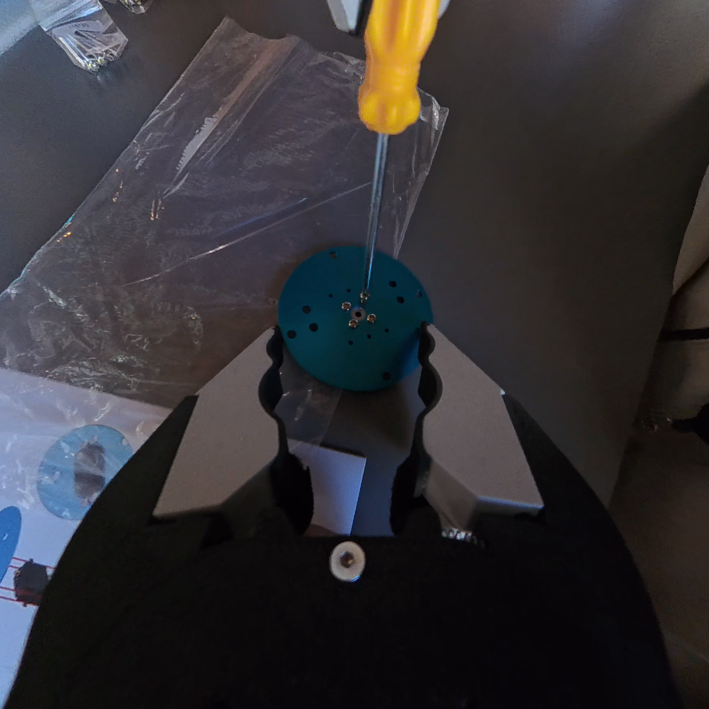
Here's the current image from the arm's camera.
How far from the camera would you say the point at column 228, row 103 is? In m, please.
0.192 m
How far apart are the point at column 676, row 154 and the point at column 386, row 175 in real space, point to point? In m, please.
0.195 m
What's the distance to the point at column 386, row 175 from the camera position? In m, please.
0.183 m
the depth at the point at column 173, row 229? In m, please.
0.168 m
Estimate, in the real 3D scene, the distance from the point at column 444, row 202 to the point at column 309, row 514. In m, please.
0.186 m
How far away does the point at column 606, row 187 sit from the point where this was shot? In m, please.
0.187 m
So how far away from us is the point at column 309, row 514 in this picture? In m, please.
0.134 m
